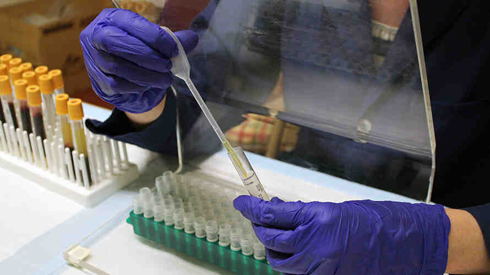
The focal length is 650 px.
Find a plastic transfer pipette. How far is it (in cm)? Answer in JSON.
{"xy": [185, 76], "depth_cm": 55.4}
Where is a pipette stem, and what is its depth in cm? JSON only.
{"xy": [216, 126], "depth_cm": 54.9}
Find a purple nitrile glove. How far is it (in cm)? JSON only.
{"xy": [130, 58], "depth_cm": 54.9}
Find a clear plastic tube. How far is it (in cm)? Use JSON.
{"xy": [250, 176], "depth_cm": 53.2}
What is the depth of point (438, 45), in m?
0.642
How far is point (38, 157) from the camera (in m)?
0.675
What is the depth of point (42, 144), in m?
0.667
